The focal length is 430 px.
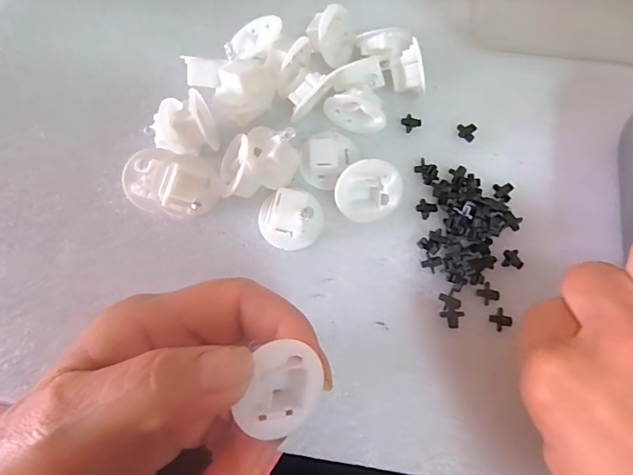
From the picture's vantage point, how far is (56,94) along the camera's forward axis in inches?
9.38

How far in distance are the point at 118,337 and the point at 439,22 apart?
0.788 ft

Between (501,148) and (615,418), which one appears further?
(501,148)

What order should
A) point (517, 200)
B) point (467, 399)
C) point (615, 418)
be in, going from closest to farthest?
point (615, 418) → point (467, 399) → point (517, 200)

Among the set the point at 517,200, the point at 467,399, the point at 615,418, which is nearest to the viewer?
the point at 615,418

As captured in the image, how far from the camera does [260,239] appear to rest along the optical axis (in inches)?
8.69

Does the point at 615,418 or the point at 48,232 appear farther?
the point at 48,232

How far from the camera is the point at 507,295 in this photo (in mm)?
220

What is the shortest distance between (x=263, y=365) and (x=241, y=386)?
0.012 m

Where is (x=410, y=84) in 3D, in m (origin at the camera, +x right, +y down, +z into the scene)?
(0.049, -0.080, 0.227)

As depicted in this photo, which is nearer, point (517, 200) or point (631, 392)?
point (631, 392)

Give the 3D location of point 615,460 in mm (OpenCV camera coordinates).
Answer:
(85, 63, 133)

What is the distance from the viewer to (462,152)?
0.238 meters

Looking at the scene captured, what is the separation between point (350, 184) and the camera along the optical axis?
0.690ft

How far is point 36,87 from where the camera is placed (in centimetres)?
23.3

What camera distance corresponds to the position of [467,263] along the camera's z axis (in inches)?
8.45

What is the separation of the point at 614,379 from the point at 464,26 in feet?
0.666

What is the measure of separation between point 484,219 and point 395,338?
7.3 cm

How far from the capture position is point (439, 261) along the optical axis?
0.222 metres

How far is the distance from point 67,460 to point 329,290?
4.97 inches

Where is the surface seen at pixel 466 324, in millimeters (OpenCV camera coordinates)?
(72, 42, 217)

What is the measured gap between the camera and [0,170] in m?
0.222

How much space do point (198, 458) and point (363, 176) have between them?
265 mm
